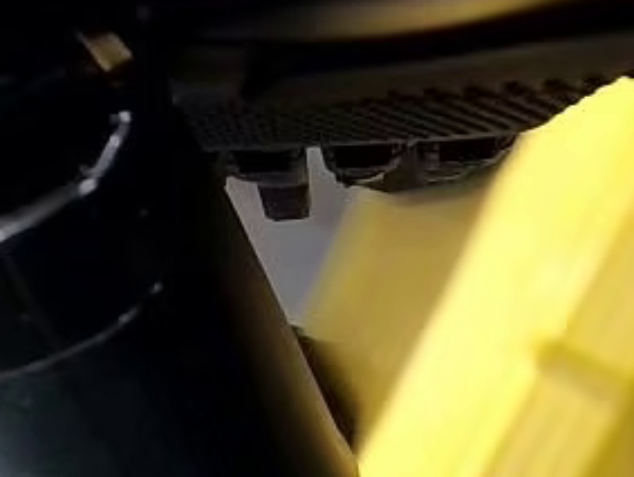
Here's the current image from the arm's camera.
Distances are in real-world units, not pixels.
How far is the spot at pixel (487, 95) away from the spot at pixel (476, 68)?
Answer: approx 0.7 cm
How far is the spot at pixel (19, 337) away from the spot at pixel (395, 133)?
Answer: approx 4.9 cm
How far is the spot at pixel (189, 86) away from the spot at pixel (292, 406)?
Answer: approx 3.2 cm
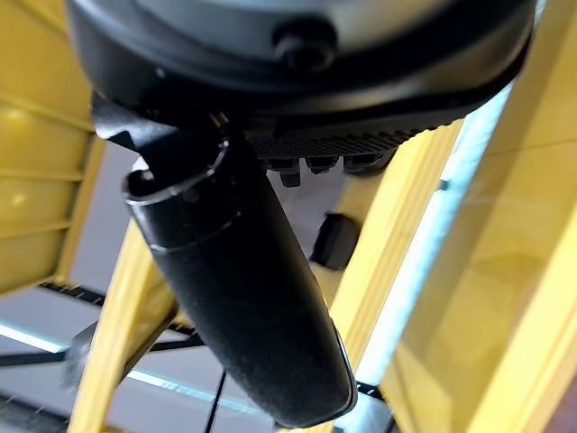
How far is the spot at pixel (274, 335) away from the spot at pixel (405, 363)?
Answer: approx 97.3 cm
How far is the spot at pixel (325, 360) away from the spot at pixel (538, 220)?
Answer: approx 75.7 cm
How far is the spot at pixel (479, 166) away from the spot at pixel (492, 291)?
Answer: approx 40.6 cm
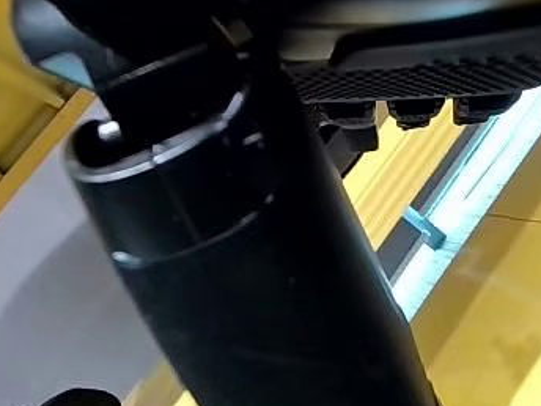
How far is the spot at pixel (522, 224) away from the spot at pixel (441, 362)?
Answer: approx 29.1 cm
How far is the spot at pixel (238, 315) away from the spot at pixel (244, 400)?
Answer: approx 1.5 cm
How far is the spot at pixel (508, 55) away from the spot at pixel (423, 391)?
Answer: approx 5.6 cm
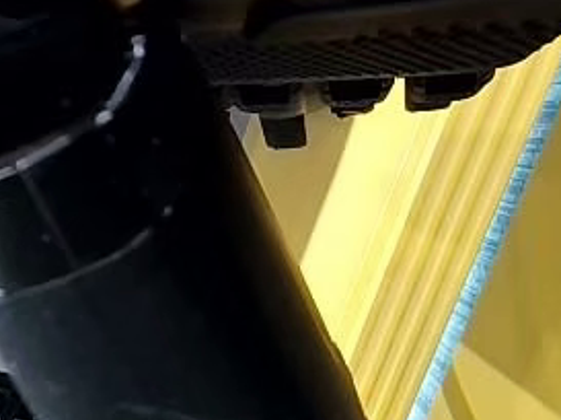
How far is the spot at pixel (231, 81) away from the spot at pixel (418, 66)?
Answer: approx 2.5 cm
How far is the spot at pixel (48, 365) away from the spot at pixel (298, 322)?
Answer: approx 2.6 cm
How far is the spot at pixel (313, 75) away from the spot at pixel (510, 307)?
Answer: approx 74.5 cm
